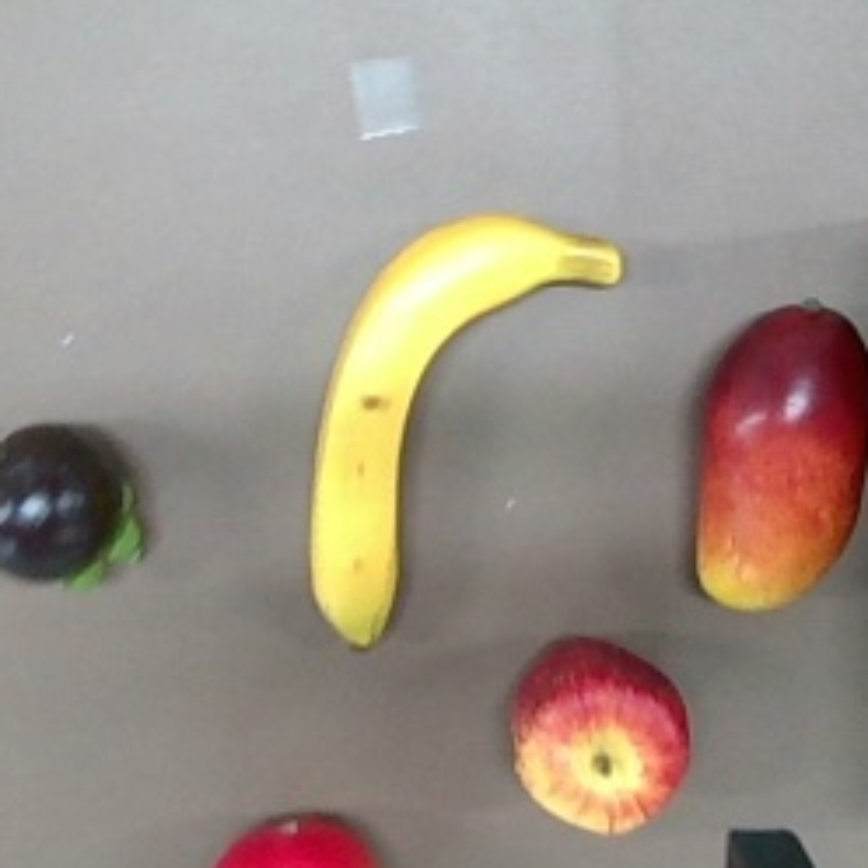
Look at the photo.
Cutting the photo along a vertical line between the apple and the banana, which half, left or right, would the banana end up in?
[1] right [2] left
[2]
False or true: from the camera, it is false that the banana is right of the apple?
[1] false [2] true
[2]
